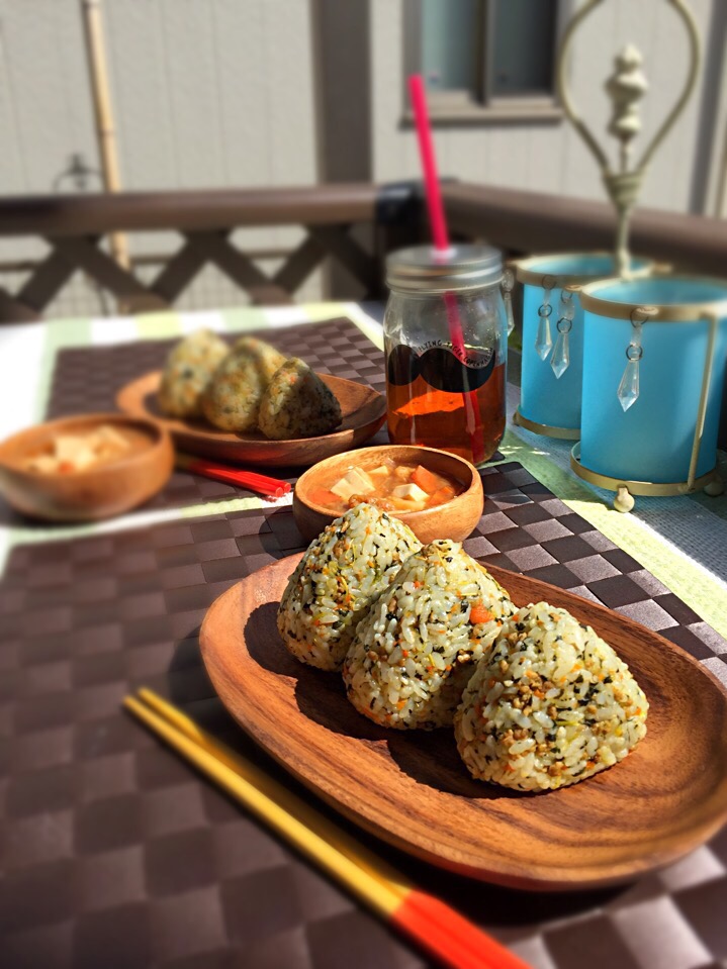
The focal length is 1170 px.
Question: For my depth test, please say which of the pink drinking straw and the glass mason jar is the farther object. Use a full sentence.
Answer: As for the pink drinking straw and the glass mason jar, the farther away is the glass mason jar.

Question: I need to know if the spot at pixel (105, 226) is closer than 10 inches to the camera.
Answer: No

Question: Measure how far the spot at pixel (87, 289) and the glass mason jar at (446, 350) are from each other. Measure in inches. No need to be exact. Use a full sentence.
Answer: The distance separating the spot at pixel (87, 289) and the glass mason jar at (446, 350) is roughly 11 inches.

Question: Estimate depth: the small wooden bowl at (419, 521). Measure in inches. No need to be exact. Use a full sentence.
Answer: The camera sees the small wooden bowl at (419, 521) at a depth of 30 inches.

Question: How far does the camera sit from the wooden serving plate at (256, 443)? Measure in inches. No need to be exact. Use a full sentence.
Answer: The scene depth at the wooden serving plate at (256, 443) is 31 inches.

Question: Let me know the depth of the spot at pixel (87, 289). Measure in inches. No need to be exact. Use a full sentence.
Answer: In camera coordinates, the spot at pixel (87, 289) has a depth of 24 inches.

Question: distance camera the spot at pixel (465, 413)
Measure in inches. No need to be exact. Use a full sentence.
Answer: Relative to the camera, the spot at pixel (465, 413) sits at a depth of 33 inches.

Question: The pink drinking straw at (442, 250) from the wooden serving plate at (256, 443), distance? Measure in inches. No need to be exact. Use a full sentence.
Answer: The real-world distance between the pink drinking straw at (442, 250) and the wooden serving plate at (256, 443) is approximately 8 inches.

